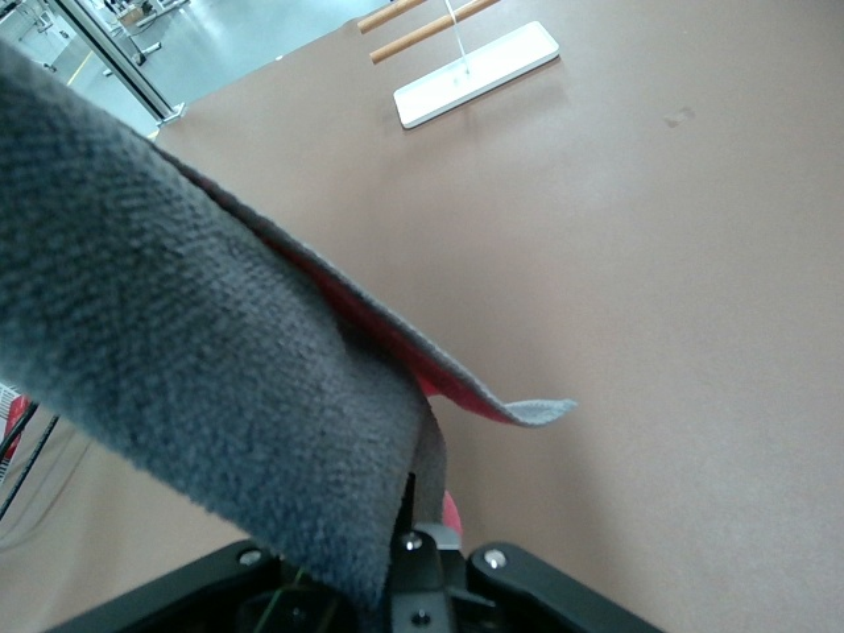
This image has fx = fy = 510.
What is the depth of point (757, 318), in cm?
39.5
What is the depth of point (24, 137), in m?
0.078
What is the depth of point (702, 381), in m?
0.383
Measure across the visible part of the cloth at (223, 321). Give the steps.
Actual span ≈ 5.7 cm
Endpoints: (133, 464), (282, 230)
Span in pixels = √((282 - 133)² + (464 - 230)²) = 277 px
